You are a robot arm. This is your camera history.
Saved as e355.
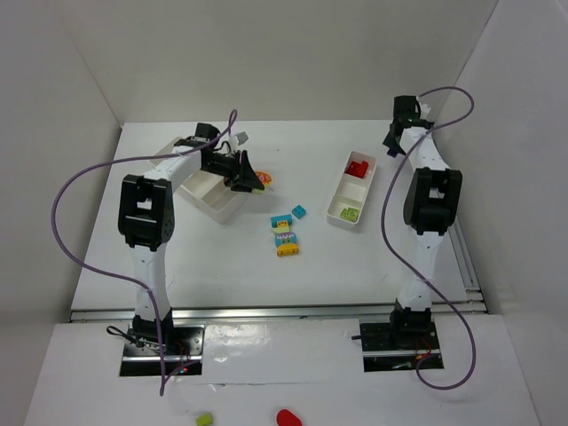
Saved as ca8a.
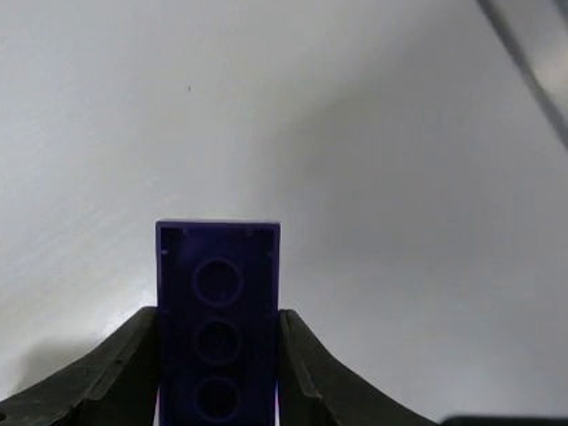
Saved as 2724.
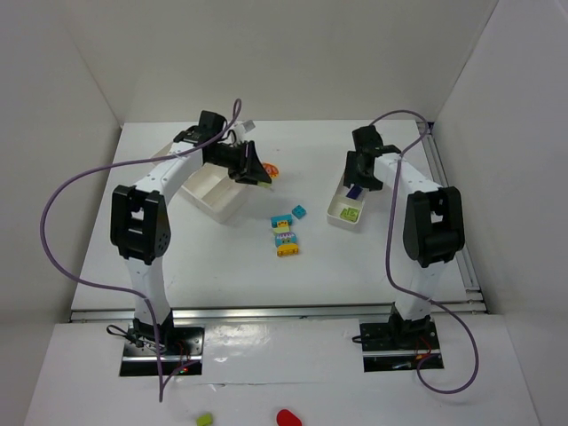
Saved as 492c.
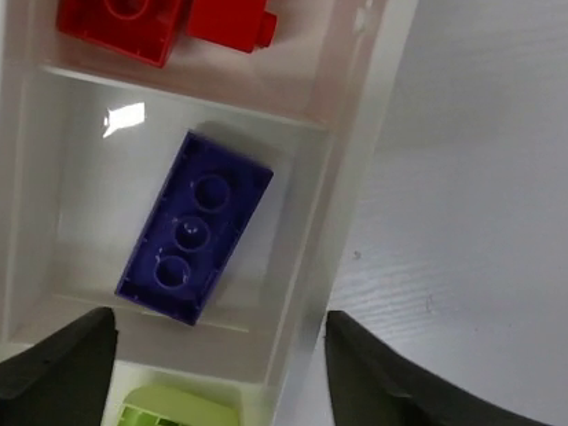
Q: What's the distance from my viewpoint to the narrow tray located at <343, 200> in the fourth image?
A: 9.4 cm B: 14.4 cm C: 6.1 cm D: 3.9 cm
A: B
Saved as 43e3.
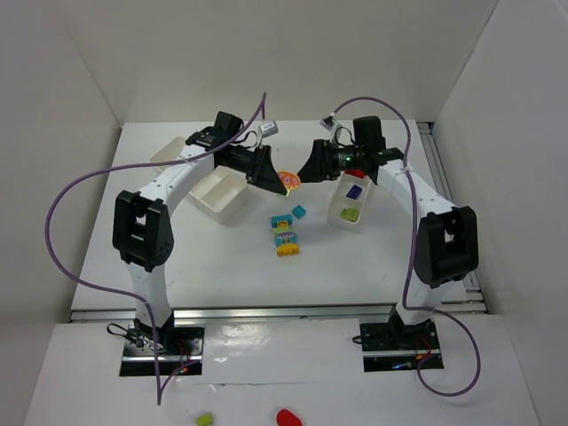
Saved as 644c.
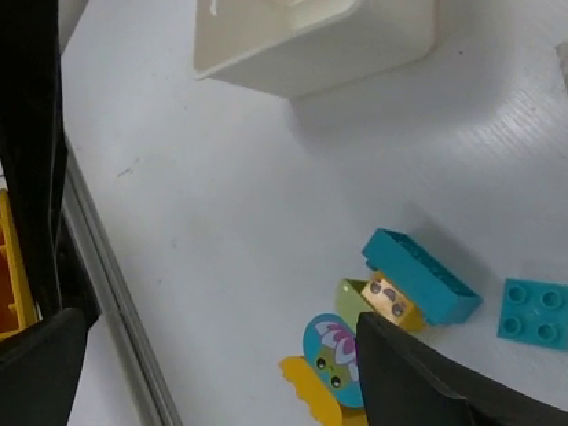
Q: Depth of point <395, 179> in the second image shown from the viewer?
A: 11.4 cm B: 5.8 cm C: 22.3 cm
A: C
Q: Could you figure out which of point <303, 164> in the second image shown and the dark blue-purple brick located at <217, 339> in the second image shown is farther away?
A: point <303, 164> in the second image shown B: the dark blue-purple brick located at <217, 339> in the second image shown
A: A
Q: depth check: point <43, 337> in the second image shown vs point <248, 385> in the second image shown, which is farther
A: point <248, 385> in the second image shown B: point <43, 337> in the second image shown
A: B
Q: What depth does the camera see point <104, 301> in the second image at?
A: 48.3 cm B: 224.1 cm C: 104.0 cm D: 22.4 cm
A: D
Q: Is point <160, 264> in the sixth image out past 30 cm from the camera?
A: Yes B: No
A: A
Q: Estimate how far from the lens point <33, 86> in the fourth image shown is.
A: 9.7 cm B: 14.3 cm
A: B
